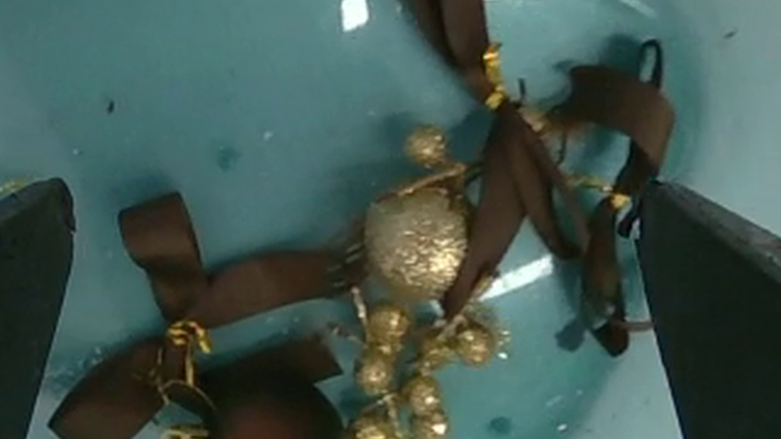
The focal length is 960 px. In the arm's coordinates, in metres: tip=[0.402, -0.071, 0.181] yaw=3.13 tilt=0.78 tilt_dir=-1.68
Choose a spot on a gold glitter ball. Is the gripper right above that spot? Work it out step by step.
Gold glitter ball: at (413, 235)
Where the gripper would land: (312, 93)
Error right in the image: about 0.027 m
Error up in the image: about -0.039 m
Image right, in the arm's axes = (cos(yaw), sin(yaw)) = (cos(3.13), sin(3.13)) = (-1.000, 0.012)
Image up, in the arm's axes = (-sin(yaw), cos(yaw)) = (-0.012, -1.000)
Move = error right * image right + error up * image up = 0.027 * (-1.000, 0.012) + (-0.039) * (-0.012, -1.000) = (-0.027, 0.039) m
Goal = tip + move = (0.402, -0.071) + (-0.027, 0.039) = (0.375, -0.032) m
Length of the move = sqrt((-0.027)^2 + 0.039^2) = 0.047 m
Lined up (within 0.02 m)? 0.047 >= 0.02, so no
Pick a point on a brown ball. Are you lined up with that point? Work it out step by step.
Brown ball: at (277, 437)
Where the gripper would land: (312, 93)
Error right in the image: about -0.013 m
Error up in the image: about -0.100 m
Image right, in the arm's axes = (cos(yaw), sin(yaw)) = (cos(3.13), sin(3.13)) = (-1.000, 0.012)
Image up, in the arm's axes = (-sin(yaw), cos(yaw)) = (-0.012, -1.000)
Move = error right * image right + error up * image up = -0.013 * (-1.000, 0.012) + (-0.100) * (-0.012, -1.000) = (0.014, 0.100) m
Goal = tip + move = (0.402, -0.071) + (0.014, 0.100) = (0.416, 0.029) m
Length of the move = sqrt(0.014^2 + 0.100^2) = 0.101 m
Lined up (within 0.02 m)? 0.101 >= 0.02, so no
